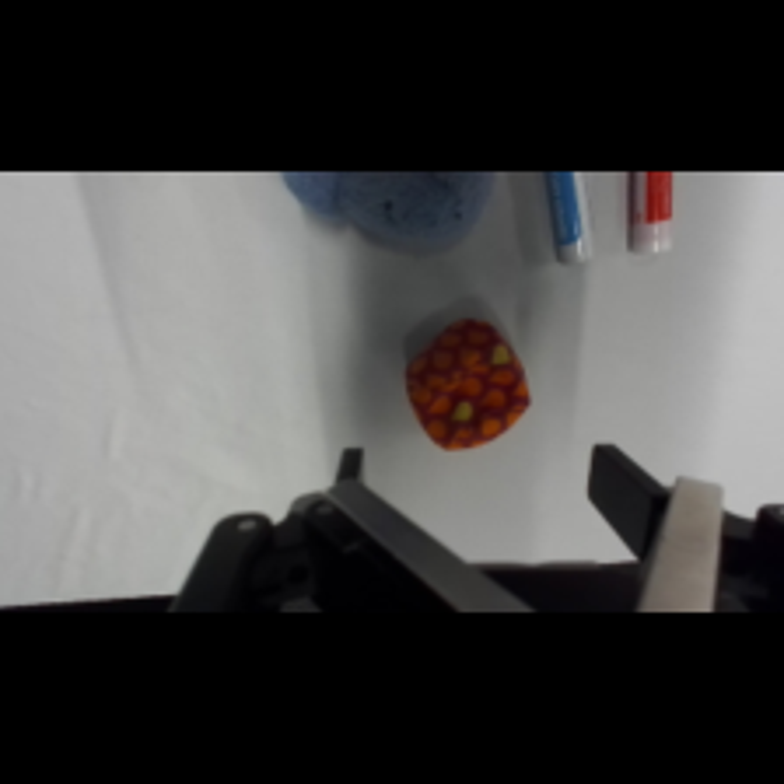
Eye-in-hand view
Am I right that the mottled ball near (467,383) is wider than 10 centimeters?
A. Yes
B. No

B. No

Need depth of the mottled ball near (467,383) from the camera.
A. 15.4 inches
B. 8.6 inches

B. 8.6 inches

